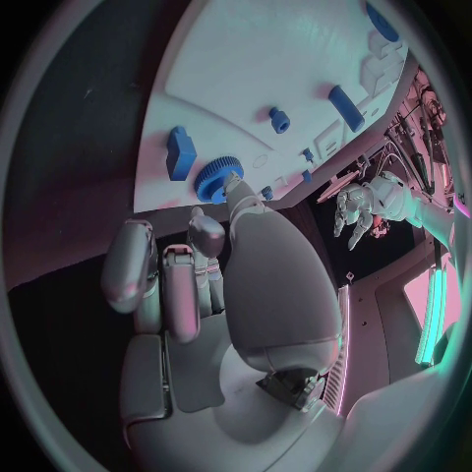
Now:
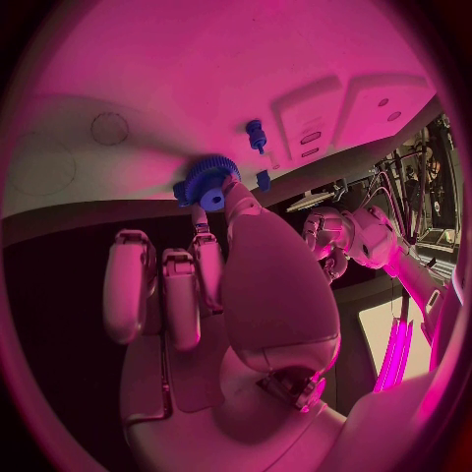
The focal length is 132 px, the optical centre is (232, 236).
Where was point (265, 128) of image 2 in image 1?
[310, 148]
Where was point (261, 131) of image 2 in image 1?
[309, 152]
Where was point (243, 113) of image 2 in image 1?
[302, 146]
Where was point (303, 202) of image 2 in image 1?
[332, 188]
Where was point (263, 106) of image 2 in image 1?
[310, 141]
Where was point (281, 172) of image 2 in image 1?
[315, 168]
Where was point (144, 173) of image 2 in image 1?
[255, 181]
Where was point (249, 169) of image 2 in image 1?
[298, 171]
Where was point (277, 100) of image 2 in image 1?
[315, 137]
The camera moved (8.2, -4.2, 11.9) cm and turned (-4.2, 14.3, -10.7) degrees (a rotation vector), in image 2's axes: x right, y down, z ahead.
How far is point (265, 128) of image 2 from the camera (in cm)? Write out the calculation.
In image 1: (310, 148)
Lens distortion: too large to triangulate
Depth by eye ≈ 10.2 cm
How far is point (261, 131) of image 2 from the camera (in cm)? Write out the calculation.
In image 1: (309, 152)
Lens distortion: too large to triangulate
Depth by eye ≈ 9.2 cm
